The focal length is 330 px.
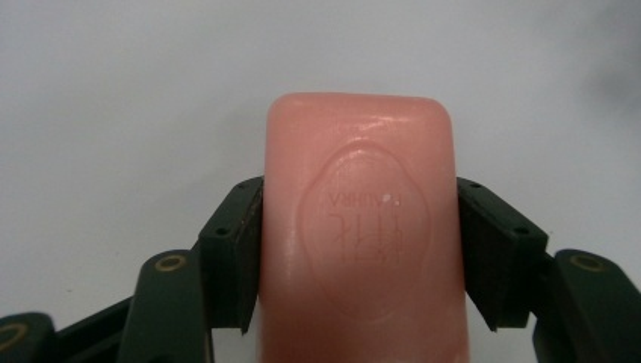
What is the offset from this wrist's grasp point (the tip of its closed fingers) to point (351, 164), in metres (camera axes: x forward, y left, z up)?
(-0.032, 0.002, 0.012)

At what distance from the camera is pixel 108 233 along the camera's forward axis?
115 mm

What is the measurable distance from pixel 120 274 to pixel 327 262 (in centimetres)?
8.0

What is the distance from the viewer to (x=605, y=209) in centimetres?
12.6

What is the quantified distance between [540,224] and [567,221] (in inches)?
0.44

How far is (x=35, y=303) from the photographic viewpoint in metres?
0.11

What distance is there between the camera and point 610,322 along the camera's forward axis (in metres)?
0.05

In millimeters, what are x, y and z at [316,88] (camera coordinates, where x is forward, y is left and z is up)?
(132, 2, 38)

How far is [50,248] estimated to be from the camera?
113 mm

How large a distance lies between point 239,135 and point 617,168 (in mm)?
150

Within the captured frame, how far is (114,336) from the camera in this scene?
0.06 metres

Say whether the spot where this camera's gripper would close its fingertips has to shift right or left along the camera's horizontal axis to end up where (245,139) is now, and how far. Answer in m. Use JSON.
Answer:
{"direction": "left", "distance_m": 0.038}

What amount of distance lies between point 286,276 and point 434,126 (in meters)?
0.05

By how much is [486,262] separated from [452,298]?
0.46 inches

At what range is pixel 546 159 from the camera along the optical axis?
0.13 m

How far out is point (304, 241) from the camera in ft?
0.26

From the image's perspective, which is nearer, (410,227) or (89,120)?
(410,227)

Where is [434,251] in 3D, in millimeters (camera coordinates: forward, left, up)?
(79, -28, -17)

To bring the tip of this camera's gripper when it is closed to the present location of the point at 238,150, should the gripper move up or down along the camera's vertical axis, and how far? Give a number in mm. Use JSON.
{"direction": "up", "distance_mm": 19}

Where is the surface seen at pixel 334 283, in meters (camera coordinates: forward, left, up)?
(0.076, -0.003, -0.024)

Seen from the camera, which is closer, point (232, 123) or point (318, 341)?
point (318, 341)

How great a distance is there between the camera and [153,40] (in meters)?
0.13

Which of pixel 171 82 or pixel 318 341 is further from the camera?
pixel 171 82

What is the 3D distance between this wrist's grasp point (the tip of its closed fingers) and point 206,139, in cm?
5.9

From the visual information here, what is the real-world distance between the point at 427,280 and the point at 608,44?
14.7 centimetres
